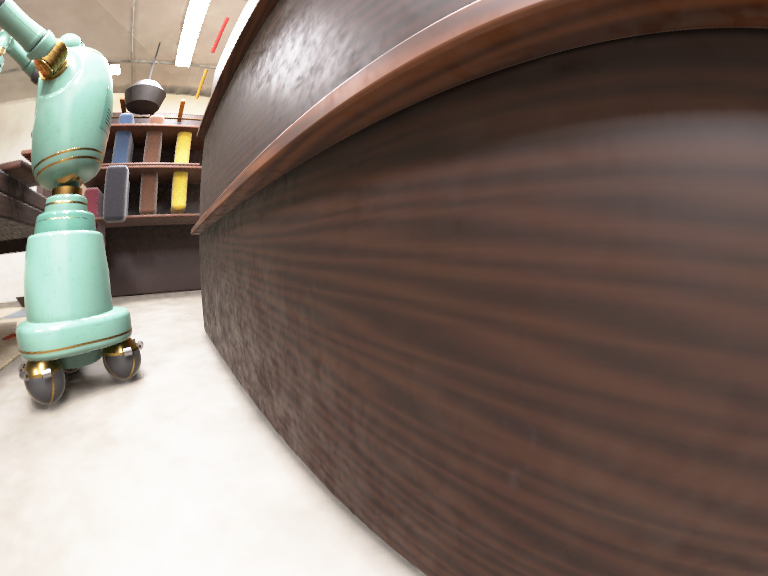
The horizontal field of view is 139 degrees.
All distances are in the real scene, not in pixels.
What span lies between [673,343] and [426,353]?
0.625 feet

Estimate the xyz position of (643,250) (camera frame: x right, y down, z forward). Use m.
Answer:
(0.139, -0.020, 0.129)

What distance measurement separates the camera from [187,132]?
2904mm

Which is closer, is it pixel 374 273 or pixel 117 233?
pixel 374 273

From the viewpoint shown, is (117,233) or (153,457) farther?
(117,233)

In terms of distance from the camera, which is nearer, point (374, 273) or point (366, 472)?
point (374, 273)

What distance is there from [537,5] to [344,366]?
0.384 meters

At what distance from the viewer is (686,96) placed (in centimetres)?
9.0

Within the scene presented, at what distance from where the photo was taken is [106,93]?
2.096 ft

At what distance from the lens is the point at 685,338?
0.111 m

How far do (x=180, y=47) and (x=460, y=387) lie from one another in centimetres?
483.2

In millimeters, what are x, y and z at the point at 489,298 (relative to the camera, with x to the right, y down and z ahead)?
(74, 7, 212)

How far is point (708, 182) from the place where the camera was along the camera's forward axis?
93 mm

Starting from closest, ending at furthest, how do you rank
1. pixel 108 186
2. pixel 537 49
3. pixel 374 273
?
pixel 537 49, pixel 374 273, pixel 108 186

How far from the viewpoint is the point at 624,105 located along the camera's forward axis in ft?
0.398

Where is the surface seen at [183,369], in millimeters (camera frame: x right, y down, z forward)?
(-774, 315, 1023)

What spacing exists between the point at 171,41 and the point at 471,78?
15.480ft

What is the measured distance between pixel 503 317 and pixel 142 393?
1083 mm

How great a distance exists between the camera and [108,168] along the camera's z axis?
2108 millimetres

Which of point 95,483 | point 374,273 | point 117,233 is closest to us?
point 374,273

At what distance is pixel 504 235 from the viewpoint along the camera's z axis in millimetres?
199

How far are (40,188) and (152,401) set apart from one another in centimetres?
179.1

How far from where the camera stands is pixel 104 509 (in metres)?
0.298
